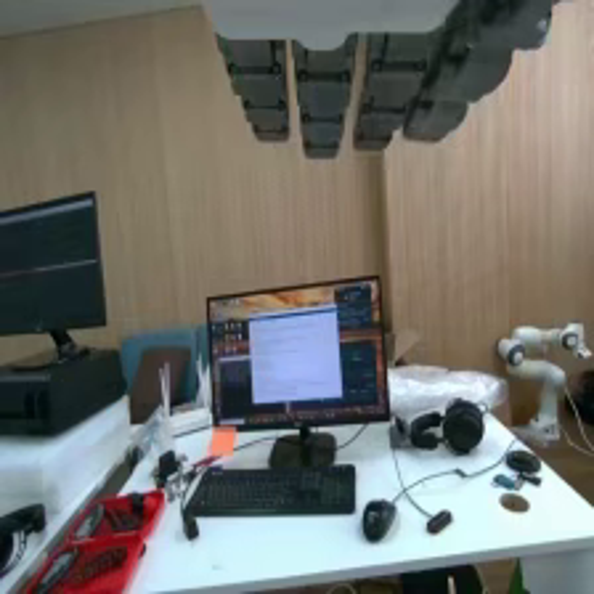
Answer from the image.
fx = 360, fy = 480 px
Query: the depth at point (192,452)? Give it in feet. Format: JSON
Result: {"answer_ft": 3.9}
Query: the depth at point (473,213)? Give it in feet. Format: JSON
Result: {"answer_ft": 8.1}
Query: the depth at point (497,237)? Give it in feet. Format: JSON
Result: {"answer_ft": 8.2}
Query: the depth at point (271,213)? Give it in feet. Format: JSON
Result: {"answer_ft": 8.7}
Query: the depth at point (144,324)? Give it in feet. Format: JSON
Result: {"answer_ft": 8.8}
